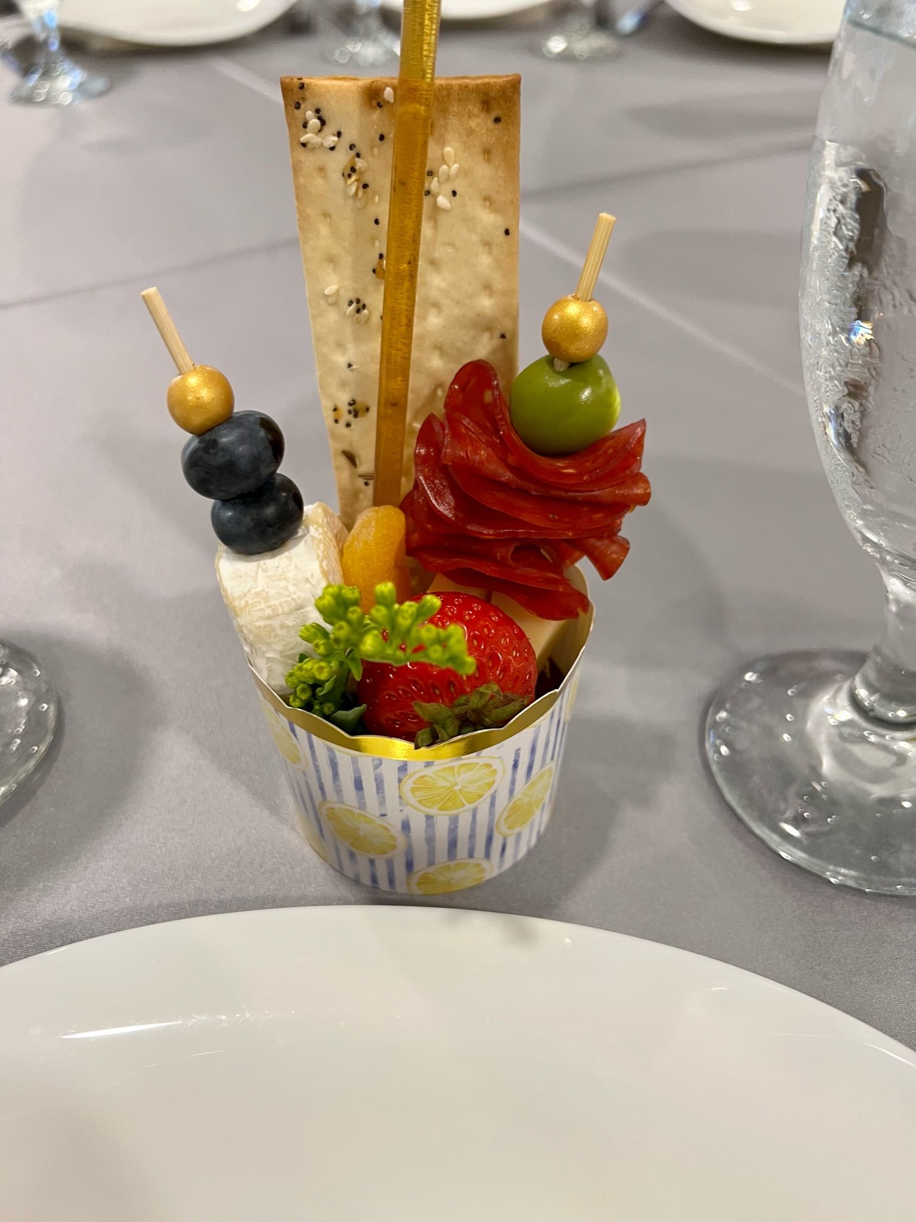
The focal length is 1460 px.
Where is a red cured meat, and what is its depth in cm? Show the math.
Pixel: (518, 500)
Edges: (415, 451), (625, 551)
Span in pixels = sqrt((625 - 415)^2 + (551 - 451)^2) = 233 px
Actual span: about 4.3 cm
Depth = focal length * actual span / span in pixels = 1460 * 4.3 / 233 = 26.9 cm
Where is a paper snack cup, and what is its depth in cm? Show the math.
Pixel: (427, 788)
Edges: (300, 817), (560, 759)
Span in pixels = sqrt((560 - 300)^2 + (817 - 759)^2) = 266 px
Actual span: about 4.9 cm
Depth = focal length * actual span / span in pixels = 1460 * 4.9 / 266 = 26.9 cm
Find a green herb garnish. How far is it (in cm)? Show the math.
Pixel: (369, 645)
Edges: (286, 677), (457, 624)
Span in pixels = sqrt((457 - 286)^2 + (677 - 624)^2) = 179 px
Actual span: about 2.9 cm
Depth = focal length * actual span / span in pixels = 1460 * 2.9 / 179 = 23.7 cm
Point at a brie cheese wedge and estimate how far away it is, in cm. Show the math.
Pixel: (282, 591)
Edges: (250, 662), (321, 504)
Span in pixels = sqrt((321 - 250)^2 + (662 - 504)^2) = 173 px
Actual span: about 3.2 cm
Depth = focal length * actual span / span in pixels = 1460 * 3.2 / 173 = 27.0 cm
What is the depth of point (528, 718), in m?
0.257
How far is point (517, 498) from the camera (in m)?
0.269
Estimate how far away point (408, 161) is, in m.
0.252
